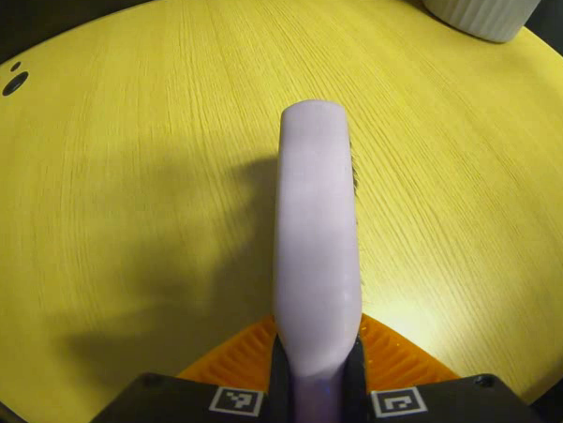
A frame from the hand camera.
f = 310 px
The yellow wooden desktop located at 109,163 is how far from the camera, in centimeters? 20.8
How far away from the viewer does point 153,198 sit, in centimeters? 19.9
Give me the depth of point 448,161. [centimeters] 21.0
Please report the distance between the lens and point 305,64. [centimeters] 24.3
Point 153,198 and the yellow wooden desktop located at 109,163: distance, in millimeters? 56
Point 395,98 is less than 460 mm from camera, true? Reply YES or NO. YES
